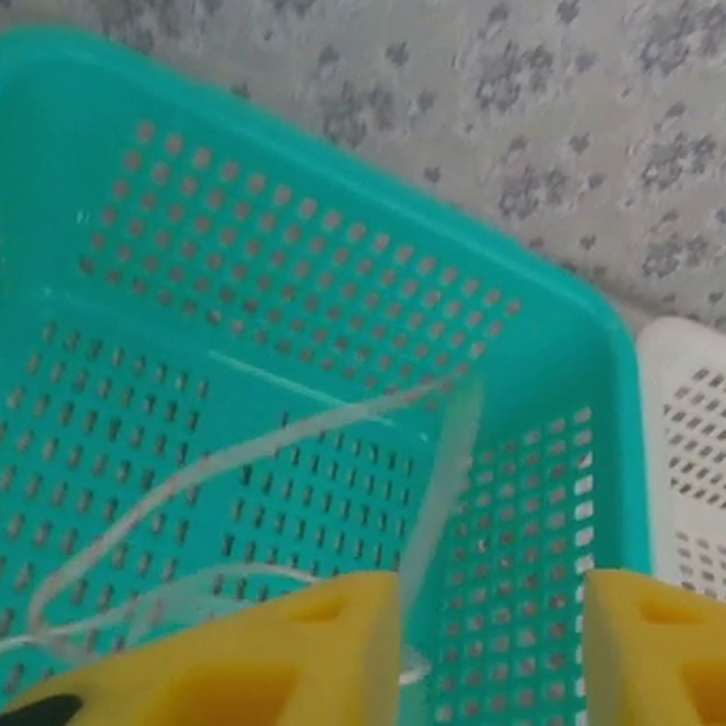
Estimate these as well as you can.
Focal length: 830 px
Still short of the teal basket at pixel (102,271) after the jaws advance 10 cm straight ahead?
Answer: yes
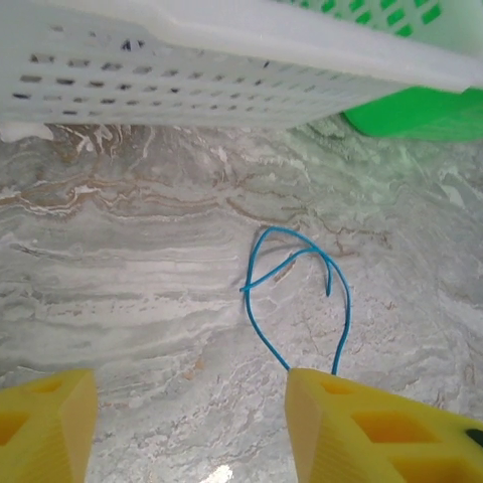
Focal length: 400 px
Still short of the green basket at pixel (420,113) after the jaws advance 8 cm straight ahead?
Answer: yes
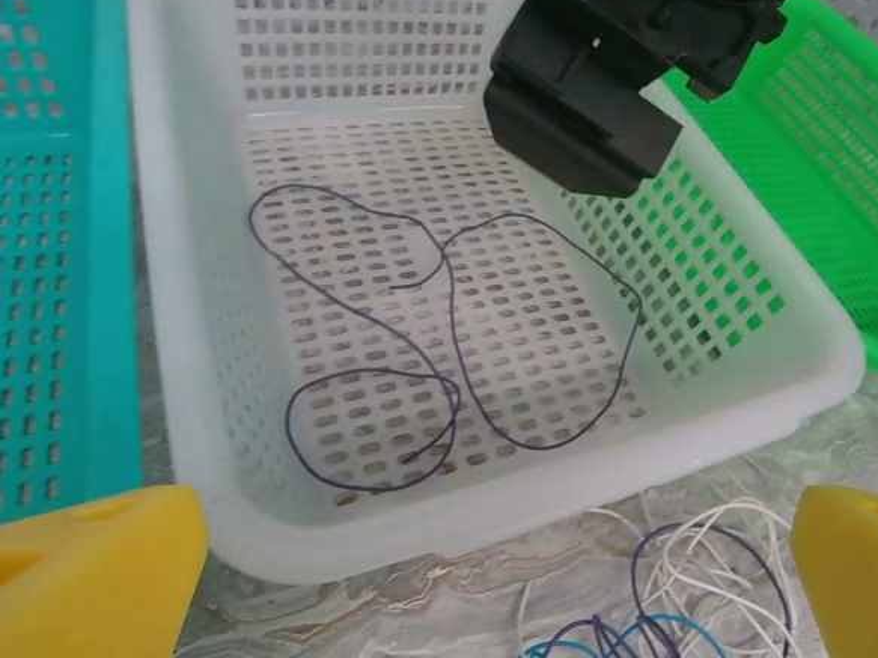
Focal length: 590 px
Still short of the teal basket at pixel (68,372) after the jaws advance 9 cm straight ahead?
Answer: yes
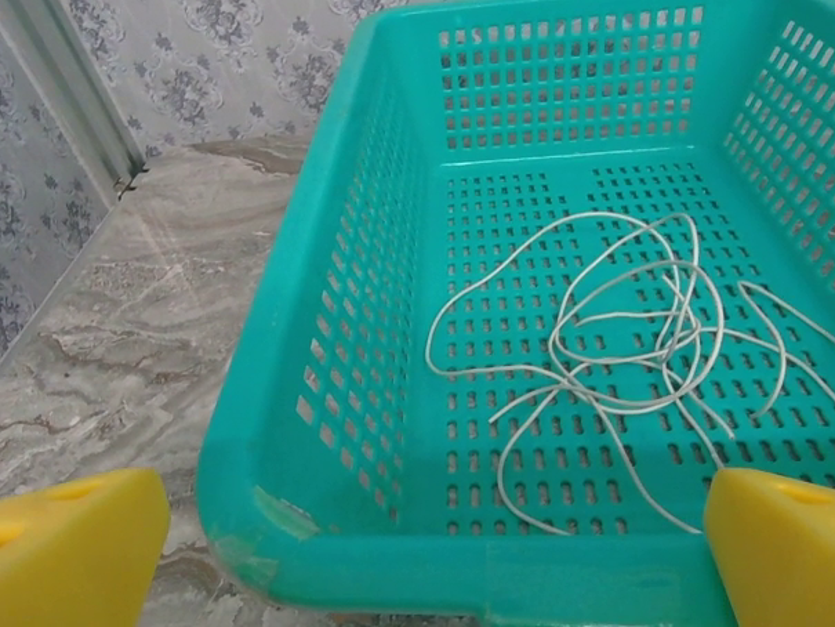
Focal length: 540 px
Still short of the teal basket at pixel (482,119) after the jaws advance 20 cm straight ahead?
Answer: yes
